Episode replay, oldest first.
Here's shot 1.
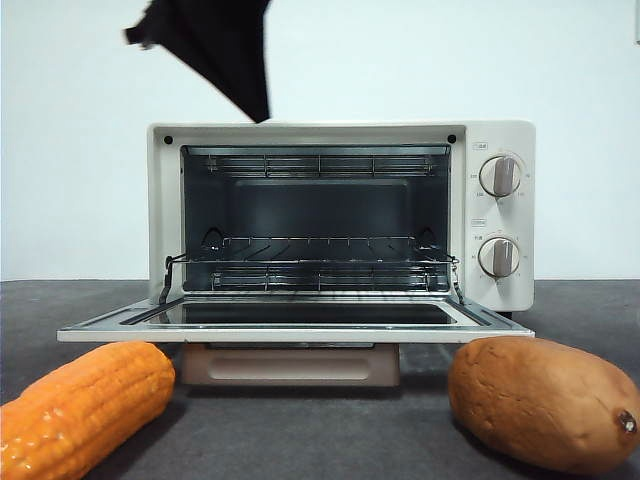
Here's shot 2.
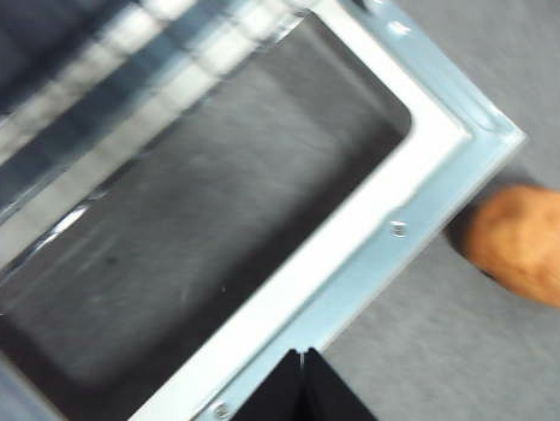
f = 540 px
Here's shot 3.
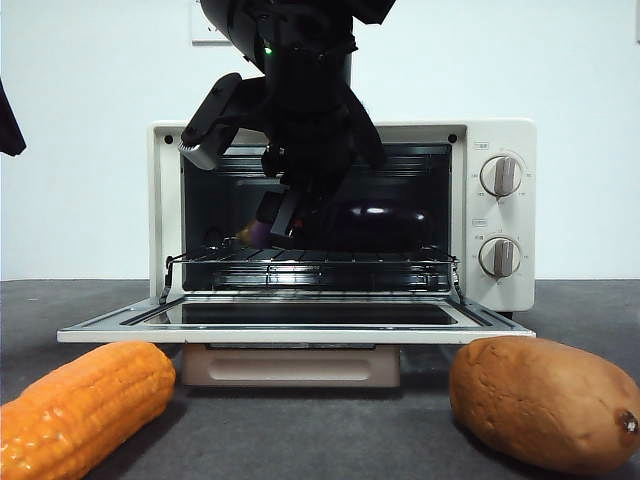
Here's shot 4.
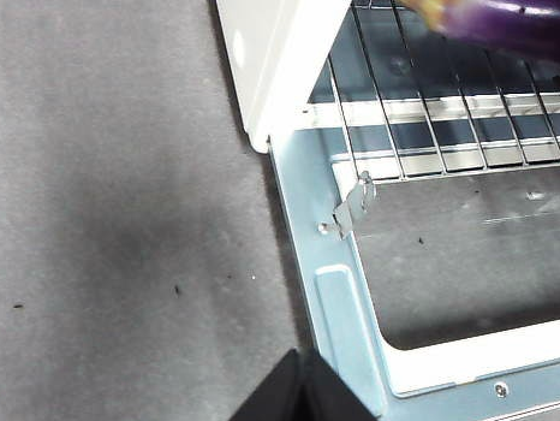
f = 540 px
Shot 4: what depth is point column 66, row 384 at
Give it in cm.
Approximately 25.9 cm.
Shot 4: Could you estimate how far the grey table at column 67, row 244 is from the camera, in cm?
Approximately 28.7 cm.
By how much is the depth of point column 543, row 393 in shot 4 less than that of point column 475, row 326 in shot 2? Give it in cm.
5.1 cm.
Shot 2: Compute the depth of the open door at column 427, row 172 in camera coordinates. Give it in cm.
Approximately 27.9 cm.
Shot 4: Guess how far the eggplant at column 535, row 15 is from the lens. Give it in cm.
Approximately 25.2 cm.
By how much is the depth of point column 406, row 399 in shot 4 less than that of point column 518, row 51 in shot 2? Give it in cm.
9.3 cm.
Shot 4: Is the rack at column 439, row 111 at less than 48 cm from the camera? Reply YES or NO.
YES.
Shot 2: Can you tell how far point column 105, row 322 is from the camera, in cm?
Approximately 29.4 cm.
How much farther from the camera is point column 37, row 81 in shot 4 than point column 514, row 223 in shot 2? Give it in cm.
4.7 cm.
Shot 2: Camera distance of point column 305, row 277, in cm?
Approximately 26.7 cm.
